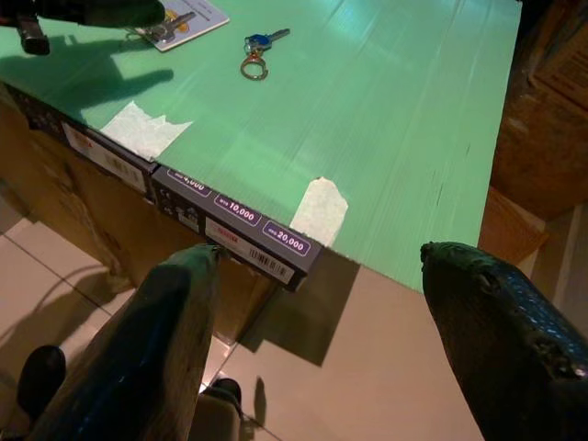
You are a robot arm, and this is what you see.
The spot at pixel (x=514, y=314) sits 6.4 centimetres from the camera.
The z-distance from the camera to the spot at pixel (x=429, y=58) is 38.8 centimetres.
From the lens, the spot at pixel (x=386, y=229) is about 27.1 centimetres away.
The distance between the lens and the spot at pixel (x=26, y=123) is 31.6 centimetres.
The 3D distance between the spot at pixel (x=386, y=229) and the spot at pixel (x=532, y=129) comes to 76.4 centimetres.
Comparing the spot at pixel (x=235, y=184) and the spot at pixel (x=532, y=129), the smaller distance from the camera belongs to the spot at pixel (x=235, y=184).
